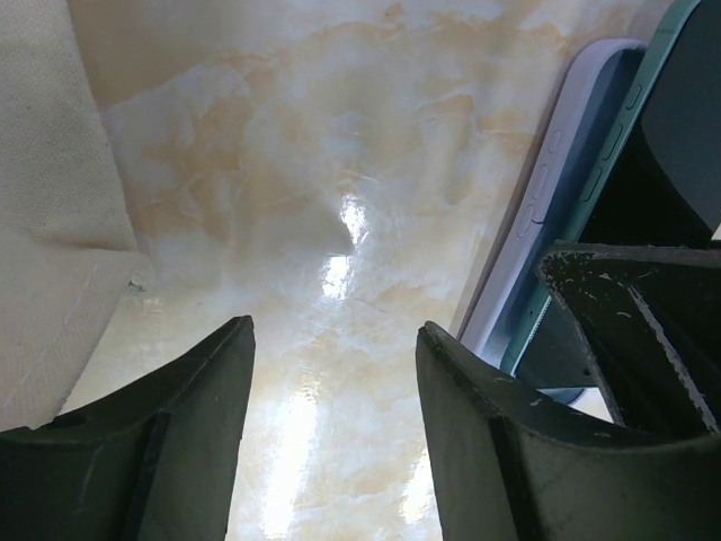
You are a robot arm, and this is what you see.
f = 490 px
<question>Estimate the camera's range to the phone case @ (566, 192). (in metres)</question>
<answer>0.173</answer>
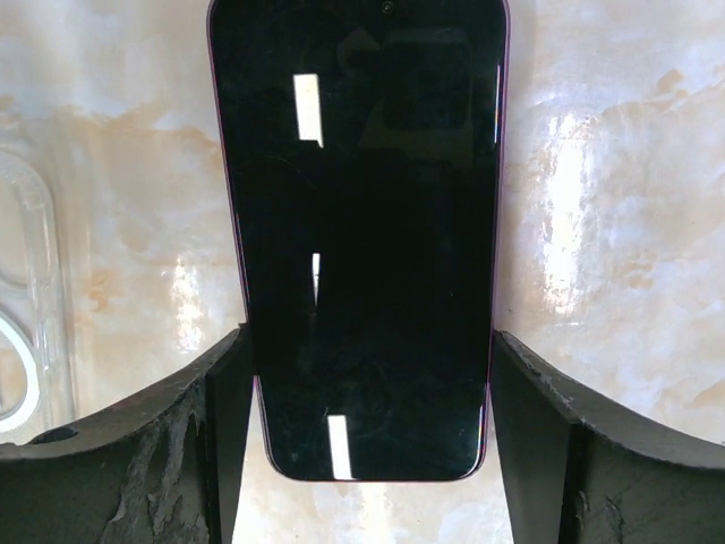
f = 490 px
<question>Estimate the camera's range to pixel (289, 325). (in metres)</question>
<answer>0.146</answer>
